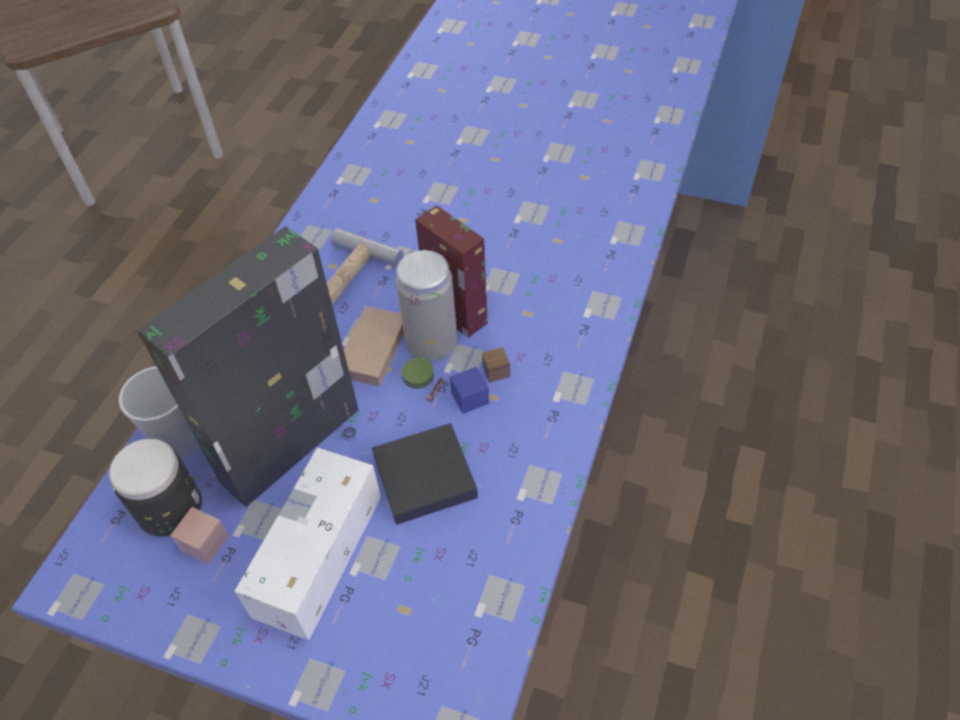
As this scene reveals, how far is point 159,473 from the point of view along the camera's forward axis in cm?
95.0

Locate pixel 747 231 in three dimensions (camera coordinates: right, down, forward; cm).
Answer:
(70.4, -33.8, 227.5)

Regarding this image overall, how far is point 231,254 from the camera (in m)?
2.285

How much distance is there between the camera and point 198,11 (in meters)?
3.028

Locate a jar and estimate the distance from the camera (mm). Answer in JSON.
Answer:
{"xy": [427, 305], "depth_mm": 1067}

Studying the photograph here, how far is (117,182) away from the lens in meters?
2.479

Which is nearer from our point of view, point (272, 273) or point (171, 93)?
point (272, 273)

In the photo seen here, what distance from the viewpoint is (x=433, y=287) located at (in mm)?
1050

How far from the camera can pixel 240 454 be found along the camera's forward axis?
0.970 metres

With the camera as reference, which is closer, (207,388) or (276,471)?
(207,388)

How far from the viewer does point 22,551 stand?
5.828 feet

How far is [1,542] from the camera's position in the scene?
1791mm

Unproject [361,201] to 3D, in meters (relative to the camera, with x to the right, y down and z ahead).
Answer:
(-0.187, -0.250, 1.363)

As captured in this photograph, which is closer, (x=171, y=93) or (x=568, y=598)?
(x=568, y=598)

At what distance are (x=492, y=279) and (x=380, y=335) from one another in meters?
0.194

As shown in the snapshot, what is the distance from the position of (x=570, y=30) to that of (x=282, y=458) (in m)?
1.038

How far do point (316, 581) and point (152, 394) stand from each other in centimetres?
33.6

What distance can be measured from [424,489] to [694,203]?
5.215ft

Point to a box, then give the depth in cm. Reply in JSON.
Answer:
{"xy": [424, 473], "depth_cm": 102.8}
